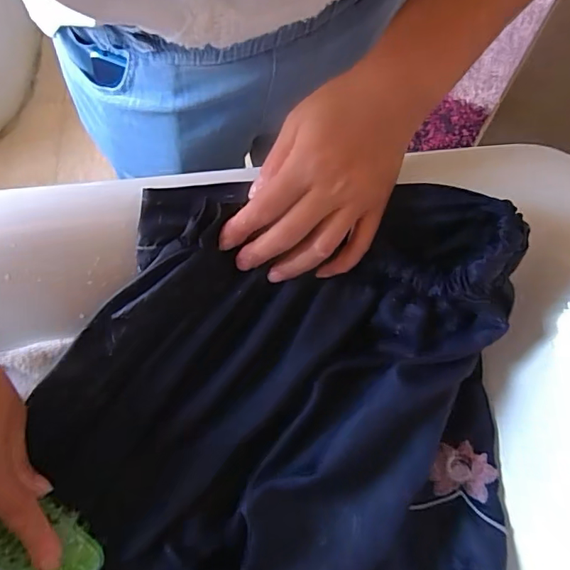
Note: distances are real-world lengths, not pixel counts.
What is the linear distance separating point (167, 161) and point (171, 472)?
27.7 centimetres

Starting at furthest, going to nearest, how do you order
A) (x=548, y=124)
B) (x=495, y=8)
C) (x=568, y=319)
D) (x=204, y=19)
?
1. (x=548, y=124)
2. (x=568, y=319)
3. (x=495, y=8)
4. (x=204, y=19)

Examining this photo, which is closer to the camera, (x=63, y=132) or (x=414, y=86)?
(x=414, y=86)

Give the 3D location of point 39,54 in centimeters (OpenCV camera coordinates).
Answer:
(-66.6, -63.0, 129.3)

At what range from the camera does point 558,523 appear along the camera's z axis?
0.341 m

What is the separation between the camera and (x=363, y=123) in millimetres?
288

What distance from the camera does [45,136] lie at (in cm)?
126.6

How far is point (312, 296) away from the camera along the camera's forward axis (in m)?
0.344

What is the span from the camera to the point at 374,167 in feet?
0.992

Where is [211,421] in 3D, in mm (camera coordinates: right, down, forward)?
(-50, 90, 345)

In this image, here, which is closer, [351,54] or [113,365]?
[113,365]

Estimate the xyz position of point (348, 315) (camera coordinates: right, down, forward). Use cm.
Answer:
(4.3, 1.9, 34.6)

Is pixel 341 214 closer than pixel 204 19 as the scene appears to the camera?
No

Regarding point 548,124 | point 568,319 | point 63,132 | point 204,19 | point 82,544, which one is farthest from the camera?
point 63,132

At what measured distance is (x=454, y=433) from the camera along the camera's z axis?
0.362m

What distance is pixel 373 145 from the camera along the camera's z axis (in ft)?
0.972

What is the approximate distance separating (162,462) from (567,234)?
319mm

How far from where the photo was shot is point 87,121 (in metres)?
0.467

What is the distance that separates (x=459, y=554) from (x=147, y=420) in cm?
22.3

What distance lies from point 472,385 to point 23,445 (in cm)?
29.7

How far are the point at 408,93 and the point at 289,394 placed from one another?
0.690 ft

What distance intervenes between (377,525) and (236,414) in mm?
113

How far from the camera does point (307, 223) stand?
305 millimetres
